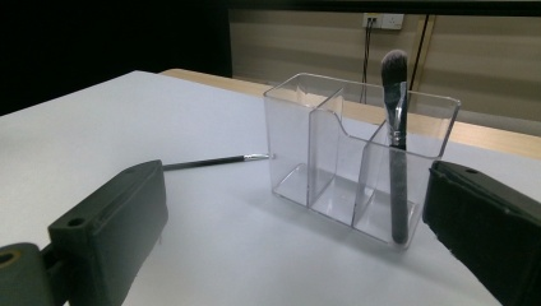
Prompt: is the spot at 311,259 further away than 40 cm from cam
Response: nope

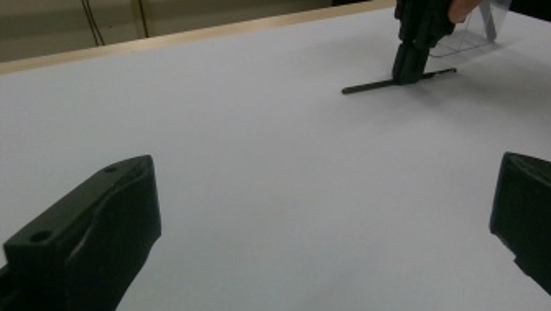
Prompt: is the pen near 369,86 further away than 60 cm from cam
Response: nope

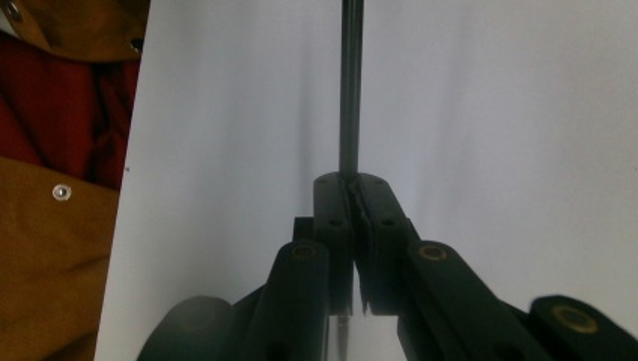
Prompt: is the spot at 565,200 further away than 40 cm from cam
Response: nope

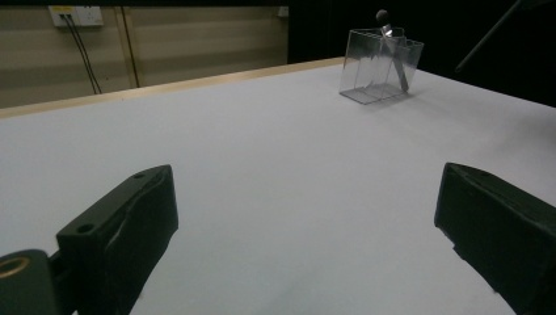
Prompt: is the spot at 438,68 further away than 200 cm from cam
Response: nope

